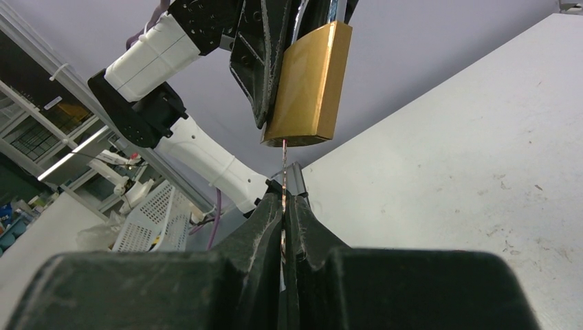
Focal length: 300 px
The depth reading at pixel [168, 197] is 1032 mm.
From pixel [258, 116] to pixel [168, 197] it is 967 mm.
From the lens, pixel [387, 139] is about 707 mm away.
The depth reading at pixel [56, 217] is 2337 mm.
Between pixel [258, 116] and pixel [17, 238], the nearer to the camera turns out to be pixel [258, 116].
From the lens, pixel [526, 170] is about 450 mm away.
